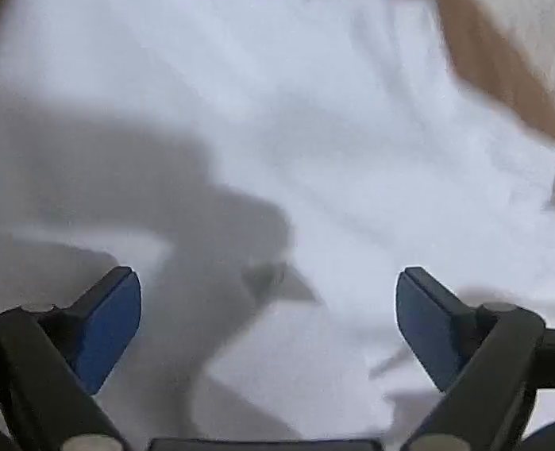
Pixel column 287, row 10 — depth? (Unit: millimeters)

239 mm

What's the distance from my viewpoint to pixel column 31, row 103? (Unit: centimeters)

16.2 cm

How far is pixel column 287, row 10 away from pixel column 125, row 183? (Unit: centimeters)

11.4 cm

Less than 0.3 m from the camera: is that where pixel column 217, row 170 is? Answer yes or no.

yes

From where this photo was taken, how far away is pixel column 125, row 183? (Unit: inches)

6.7 in

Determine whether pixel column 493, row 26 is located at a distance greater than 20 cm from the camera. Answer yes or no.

yes

